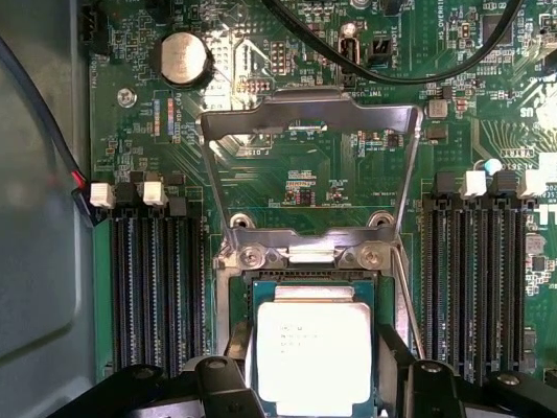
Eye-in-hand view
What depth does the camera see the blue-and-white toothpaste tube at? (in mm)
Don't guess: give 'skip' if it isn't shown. skip
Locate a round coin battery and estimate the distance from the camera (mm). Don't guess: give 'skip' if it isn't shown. (183, 57), 161 mm
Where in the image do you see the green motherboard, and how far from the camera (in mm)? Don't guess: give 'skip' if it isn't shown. (314, 185), 164 mm
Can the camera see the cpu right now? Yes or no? yes
